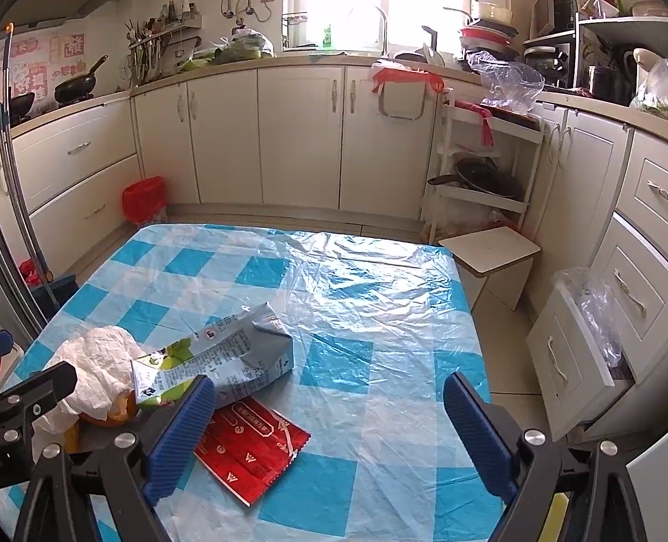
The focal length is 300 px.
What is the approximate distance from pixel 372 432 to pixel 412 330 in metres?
0.114

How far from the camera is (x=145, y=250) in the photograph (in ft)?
1.253

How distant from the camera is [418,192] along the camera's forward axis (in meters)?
1.234

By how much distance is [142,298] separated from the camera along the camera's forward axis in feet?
0.993

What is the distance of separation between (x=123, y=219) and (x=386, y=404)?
1638 mm

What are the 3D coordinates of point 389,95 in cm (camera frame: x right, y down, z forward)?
(19.9, -63.9, 93.2)

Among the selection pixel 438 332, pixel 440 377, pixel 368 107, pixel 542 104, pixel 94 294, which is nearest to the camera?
pixel 440 377

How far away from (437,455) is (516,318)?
928 mm

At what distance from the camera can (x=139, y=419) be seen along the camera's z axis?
17.9 cm

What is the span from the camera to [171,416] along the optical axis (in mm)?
77

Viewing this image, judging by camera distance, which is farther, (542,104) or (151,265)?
(542,104)

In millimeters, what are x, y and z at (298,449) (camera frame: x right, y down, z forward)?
(-24, 119, 173)

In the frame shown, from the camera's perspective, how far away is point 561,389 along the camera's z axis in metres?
0.486

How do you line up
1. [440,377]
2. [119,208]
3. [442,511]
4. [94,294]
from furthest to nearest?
[119,208] > [94,294] > [440,377] > [442,511]

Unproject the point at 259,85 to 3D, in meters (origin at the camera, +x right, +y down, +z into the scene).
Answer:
(-0.314, -0.809, 1.074)

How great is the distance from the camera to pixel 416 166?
3.834ft

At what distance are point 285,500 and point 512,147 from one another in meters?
1.316

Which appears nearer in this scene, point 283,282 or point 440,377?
point 440,377

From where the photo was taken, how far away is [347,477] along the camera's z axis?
161 millimetres

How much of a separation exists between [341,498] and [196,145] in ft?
4.976

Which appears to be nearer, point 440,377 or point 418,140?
point 440,377

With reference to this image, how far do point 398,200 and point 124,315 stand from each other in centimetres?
118.4

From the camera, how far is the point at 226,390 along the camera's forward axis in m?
0.182
